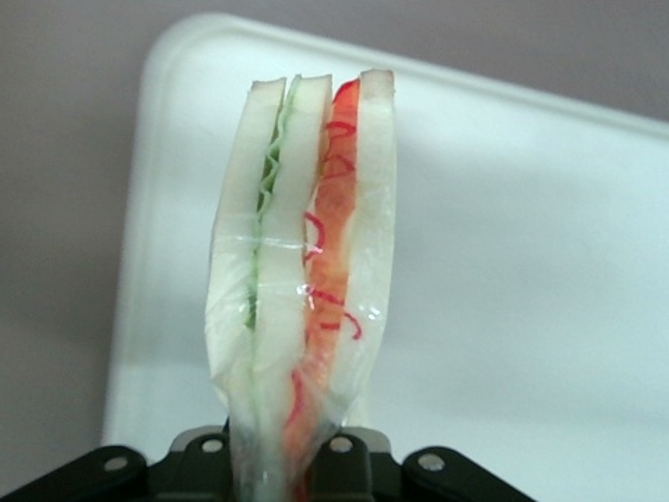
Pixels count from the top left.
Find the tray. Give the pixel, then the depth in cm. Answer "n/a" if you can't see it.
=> <553, 334>, 30.1 centimetres
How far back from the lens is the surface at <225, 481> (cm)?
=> around 10.7 centimetres
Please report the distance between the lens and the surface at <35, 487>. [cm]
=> around 10.4 centimetres
